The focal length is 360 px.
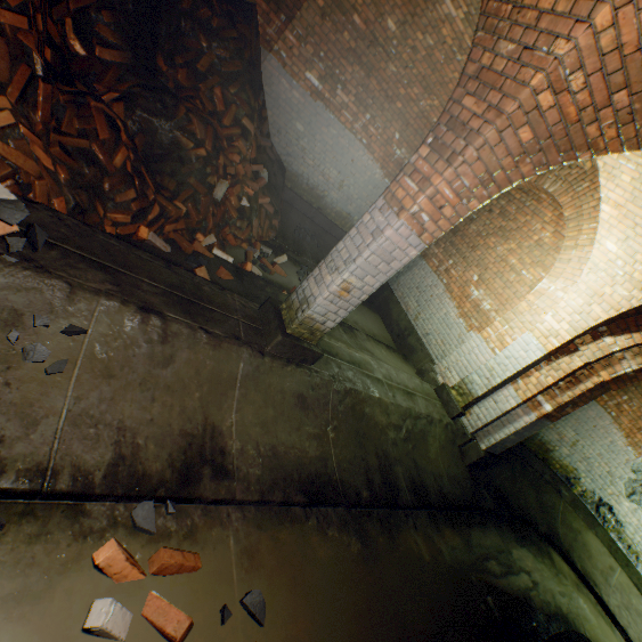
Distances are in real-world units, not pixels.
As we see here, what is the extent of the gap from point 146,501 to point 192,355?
115 centimetres

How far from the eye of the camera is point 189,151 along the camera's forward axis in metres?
4.54

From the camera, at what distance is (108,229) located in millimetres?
3561

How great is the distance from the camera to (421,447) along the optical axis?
5304 millimetres

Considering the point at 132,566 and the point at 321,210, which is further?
the point at 321,210

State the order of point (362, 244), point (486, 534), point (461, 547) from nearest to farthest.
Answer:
1. point (362, 244)
2. point (461, 547)
3. point (486, 534)

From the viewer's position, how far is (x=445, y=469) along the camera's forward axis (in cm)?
553

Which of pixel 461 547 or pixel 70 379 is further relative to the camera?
pixel 461 547

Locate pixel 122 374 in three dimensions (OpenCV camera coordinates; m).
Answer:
(-1.45, 0.40, 2.69)

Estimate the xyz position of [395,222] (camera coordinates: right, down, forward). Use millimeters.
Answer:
(646, -847, 3184)

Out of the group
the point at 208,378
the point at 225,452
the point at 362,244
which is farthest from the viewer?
the point at 362,244

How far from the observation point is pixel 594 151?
9.29 feet

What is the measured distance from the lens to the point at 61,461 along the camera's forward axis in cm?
215

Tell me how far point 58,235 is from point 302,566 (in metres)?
3.24

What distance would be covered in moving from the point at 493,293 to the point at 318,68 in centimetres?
525

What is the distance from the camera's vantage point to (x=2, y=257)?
239 centimetres

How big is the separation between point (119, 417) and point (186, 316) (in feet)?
3.36

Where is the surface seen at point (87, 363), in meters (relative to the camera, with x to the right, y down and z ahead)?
(-1.62, 0.30, 2.55)

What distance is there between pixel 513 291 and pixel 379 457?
177 inches

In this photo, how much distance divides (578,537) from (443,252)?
22.6ft

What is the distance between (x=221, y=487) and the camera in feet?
9.06

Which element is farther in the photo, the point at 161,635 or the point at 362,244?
the point at 362,244

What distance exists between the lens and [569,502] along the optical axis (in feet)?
26.4
